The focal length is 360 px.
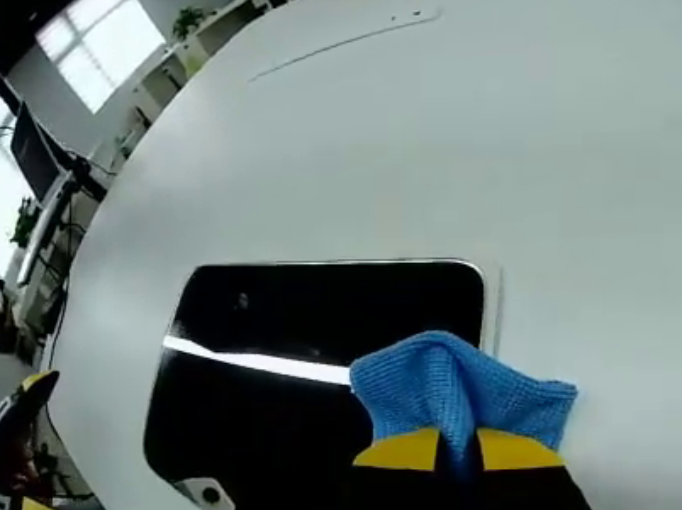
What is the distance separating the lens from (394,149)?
23.7cm

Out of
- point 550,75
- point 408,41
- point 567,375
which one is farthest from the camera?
point 408,41

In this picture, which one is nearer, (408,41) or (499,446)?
(499,446)

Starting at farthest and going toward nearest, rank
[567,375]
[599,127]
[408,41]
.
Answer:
1. [408,41]
2. [599,127]
3. [567,375]

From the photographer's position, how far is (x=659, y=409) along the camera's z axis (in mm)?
86

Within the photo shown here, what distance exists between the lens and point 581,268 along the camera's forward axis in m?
0.133

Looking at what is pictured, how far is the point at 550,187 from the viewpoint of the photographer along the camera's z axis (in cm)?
16.2

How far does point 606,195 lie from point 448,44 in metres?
0.239

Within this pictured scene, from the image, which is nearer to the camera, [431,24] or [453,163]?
[453,163]

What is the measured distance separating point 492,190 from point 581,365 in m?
0.105

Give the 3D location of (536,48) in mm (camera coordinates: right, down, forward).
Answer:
(155, -186, 237)

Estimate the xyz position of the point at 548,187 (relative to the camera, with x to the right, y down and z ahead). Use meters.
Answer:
(0.108, -0.038, 0.163)

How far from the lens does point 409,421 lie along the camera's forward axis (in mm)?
115

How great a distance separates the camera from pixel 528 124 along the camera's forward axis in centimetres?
19.3

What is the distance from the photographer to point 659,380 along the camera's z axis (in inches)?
3.61

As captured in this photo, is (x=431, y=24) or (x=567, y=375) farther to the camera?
(x=431, y=24)

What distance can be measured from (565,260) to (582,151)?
0.076 metres

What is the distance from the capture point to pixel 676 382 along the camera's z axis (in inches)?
3.41

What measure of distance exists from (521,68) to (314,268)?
0.722 feet

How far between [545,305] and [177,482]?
0.799 ft

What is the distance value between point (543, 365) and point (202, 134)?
503mm

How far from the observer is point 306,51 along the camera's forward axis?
18.36 inches

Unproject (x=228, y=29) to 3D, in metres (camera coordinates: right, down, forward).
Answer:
(-1.402, -2.396, 3.198)
